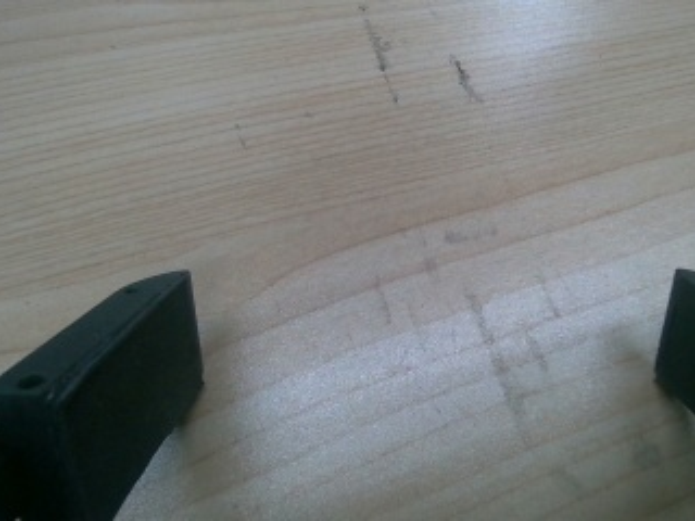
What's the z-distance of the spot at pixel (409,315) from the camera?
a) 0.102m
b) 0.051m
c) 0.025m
a) 0.102m
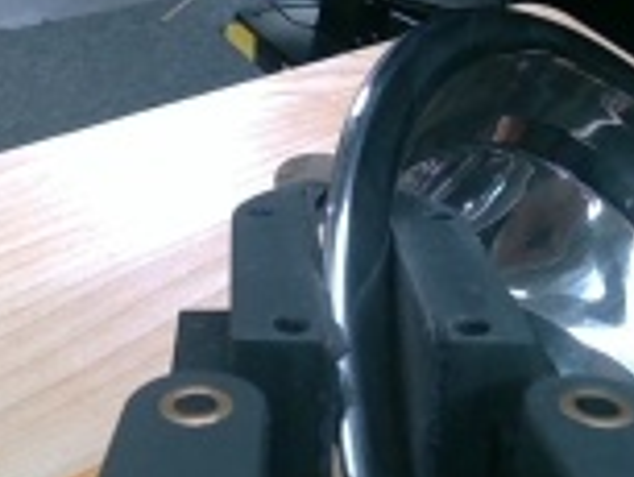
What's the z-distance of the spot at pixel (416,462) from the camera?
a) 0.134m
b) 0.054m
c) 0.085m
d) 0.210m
c) 0.085m
